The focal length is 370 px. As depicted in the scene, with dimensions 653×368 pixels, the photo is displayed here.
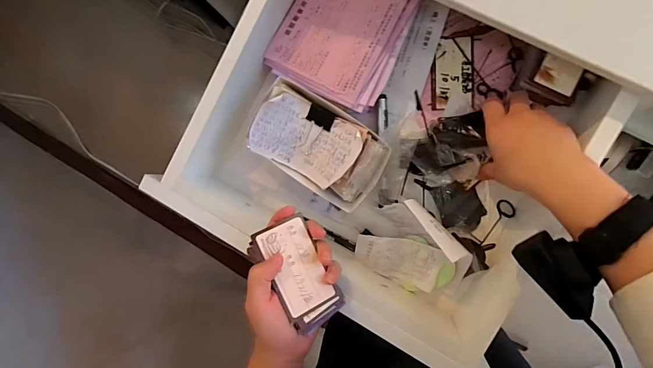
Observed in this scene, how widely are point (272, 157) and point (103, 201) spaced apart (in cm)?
82.6

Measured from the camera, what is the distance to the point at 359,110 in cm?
42.5

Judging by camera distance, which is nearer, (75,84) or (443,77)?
(443,77)

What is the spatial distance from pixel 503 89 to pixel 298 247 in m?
0.30

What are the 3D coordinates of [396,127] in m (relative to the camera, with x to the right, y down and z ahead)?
(0.084, -0.068, 0.449)

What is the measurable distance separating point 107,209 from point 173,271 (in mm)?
267

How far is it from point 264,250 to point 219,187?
147 mm

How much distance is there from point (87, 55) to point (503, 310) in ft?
5.89

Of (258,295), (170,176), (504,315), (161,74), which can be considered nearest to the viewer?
(258,295)

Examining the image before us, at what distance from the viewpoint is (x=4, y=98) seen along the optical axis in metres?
1.43

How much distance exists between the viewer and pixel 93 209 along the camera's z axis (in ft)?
3.30

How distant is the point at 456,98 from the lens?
449 millimetres

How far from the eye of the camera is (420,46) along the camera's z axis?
1.474 feet

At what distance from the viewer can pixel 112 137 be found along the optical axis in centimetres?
147.3

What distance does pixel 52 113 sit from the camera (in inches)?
57.06

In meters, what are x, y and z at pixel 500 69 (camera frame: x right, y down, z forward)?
(0.205, -0.134, 0.438)

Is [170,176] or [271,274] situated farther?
[170,176]

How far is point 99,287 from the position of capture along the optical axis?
0.92 m

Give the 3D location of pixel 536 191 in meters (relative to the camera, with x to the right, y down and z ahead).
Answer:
(0.178, 0.007, 0.316)

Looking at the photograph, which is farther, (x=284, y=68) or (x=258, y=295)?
(x=284, y=68)

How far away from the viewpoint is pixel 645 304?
26.0 cm

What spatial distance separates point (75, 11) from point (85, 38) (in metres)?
0.12

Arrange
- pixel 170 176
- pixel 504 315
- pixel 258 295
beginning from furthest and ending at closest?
pixel 170 176, pixel 504 315, pixel 258 295
